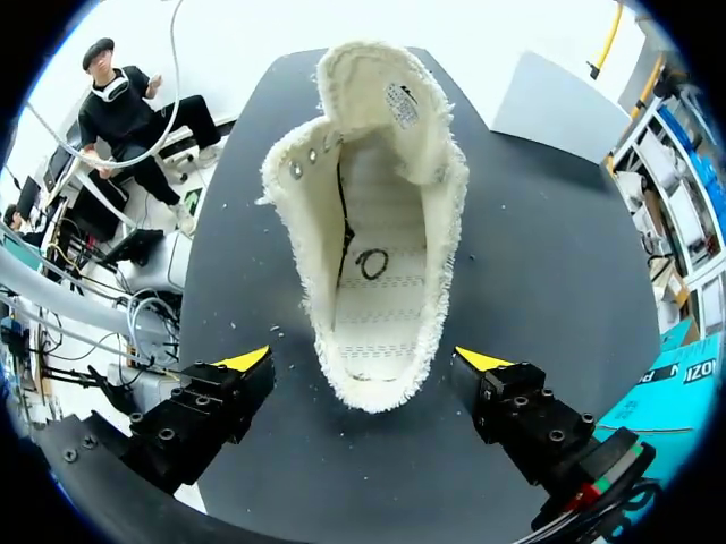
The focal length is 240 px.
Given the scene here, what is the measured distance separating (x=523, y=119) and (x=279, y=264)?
35.4 cm

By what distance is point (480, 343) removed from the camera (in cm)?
16.5

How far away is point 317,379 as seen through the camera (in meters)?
0.16

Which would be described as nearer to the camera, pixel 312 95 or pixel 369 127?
pixel 369 127

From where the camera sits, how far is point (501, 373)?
72 mm

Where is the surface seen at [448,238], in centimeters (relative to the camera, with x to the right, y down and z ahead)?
(3.9, -1.4, 10.5)

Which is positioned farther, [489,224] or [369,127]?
[489,224]

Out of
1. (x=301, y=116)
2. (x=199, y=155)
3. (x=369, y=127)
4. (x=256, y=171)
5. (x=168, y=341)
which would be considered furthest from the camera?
(x=199, y=155)

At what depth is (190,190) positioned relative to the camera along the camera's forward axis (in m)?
1.15

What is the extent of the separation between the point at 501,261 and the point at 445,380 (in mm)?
114

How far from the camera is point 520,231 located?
0.20 metres

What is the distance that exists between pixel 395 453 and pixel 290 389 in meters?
0.09

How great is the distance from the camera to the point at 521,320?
0.558ft

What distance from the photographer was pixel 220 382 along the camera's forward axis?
0.07 m

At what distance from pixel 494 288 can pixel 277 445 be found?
0.21 m

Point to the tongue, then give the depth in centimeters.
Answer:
[398, 91], 10.1 centimeters

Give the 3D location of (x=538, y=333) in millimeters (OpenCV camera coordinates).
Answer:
(153, 57, 165)

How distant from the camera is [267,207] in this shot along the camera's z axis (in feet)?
0.68
